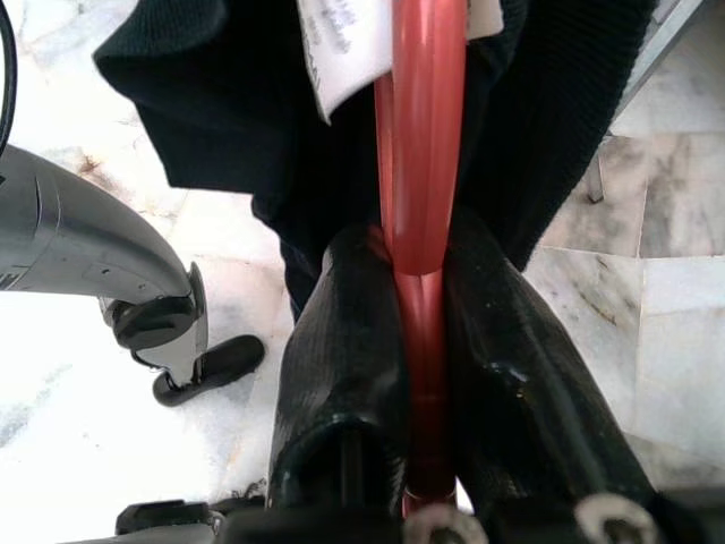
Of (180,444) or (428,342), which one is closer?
(428,342)

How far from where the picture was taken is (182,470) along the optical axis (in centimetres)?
72.6

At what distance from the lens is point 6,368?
0.79 meters

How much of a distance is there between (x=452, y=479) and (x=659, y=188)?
114.1 cm

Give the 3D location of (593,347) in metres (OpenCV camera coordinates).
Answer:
(0.433, 0.152, 0.864)

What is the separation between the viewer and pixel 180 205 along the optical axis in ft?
2.98

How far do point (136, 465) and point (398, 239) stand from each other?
0.83 m

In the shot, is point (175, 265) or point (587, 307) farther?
point (587, 307)

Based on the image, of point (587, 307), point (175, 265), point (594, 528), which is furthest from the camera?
point (587, 307)

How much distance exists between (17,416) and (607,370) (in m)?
1.04

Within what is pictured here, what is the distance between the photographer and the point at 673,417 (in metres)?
0.83

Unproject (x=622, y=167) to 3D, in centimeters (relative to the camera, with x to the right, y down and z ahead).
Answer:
(57.1, -22.1, 100.9)

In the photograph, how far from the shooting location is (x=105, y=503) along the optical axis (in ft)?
2.36

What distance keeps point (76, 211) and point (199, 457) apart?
0.56 metres

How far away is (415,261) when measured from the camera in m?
0.07

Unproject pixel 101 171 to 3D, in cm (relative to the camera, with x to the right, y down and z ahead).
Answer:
(-53.6, -19.5, 93.1)

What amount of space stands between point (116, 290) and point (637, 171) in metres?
1.05

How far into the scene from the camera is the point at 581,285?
2.978 ft

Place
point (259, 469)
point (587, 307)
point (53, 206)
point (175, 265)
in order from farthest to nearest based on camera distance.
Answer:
point (587, 307)
point (259, 469)
point (175, 265)
point (53, 206)

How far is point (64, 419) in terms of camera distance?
0.76 meters

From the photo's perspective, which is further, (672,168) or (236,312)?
(672,168)

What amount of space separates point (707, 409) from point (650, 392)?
104mm

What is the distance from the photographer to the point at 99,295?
0.37 metres
